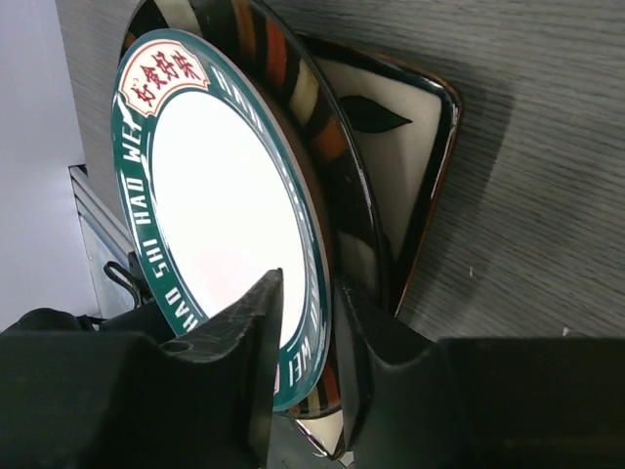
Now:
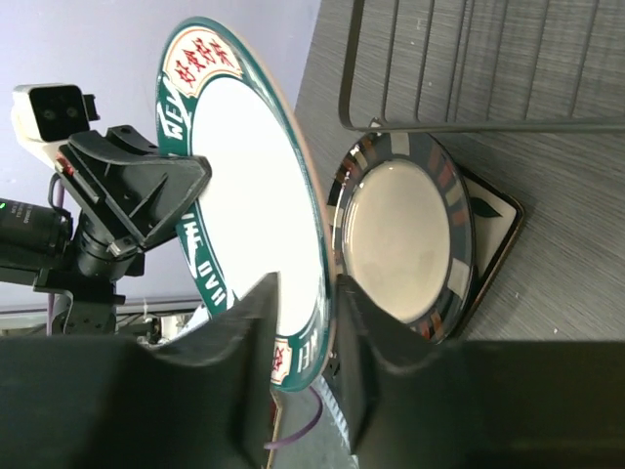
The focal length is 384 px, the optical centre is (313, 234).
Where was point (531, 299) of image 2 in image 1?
[503, 276]
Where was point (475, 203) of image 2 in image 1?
[351, 108]
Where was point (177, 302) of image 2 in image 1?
hidden
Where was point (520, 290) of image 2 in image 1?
[477, 262]
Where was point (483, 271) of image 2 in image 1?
[401, 241]
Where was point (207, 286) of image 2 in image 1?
moved
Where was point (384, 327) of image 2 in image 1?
on the gripper
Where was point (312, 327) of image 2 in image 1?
moved
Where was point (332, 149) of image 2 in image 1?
hidden
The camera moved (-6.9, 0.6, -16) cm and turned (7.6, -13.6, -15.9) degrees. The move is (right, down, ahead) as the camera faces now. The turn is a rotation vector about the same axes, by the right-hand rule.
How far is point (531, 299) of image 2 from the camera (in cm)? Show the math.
Same point in image 1: (503, 276)
Lens distortion: small
With the camera's turn undone = (503, 276) rotated by (-7.6, 13.6, 15.9) degrees = (611, 416)
Parallax in y = 416 - 299 = 117 px
Pixels from centre = 416 - 234 = 182 px
Depth = (focal length * move down - pixels from centre * move ahead) / parallax = (384 * 0.6 - 182 * (-16)) / 117 = (230.4 - (-2912)) / 117 = 3142.4 / 117 = 26.9 cm
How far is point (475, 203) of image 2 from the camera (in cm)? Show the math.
Same point in image 1: (351, 108)
Lens distortion: small
With the camera's turn undone = (351, 108) rotated by (-7.6, 13.6, 15.9) degrees = (471, 184)
Parallax in y = 184 - 203 = -19 px
Pixels from centre = 184 - 234 = -50 px
Depth = (focal length * move down - pixels from centre * move ahead) / parallax = (384 * 0.6 - (-50) * (-16)) / (-19) = (230.4 - 800) / (-19) = -569.6 / (-19) = 30.0 cm
